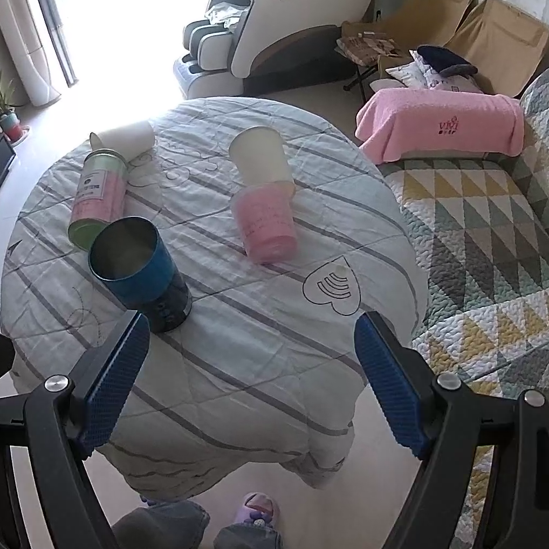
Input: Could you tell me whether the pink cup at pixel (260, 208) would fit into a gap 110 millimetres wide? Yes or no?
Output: Yes
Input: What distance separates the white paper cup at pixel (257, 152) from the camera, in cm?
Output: Approximately 40.1 centimetres.
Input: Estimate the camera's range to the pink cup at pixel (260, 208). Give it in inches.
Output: Its depth is about 13.5 inches.
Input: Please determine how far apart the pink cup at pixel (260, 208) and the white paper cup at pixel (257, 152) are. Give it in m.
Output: Around 0.093 metres, point to point.
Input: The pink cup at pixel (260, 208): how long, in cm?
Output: Estimated 8.2 centimetres.
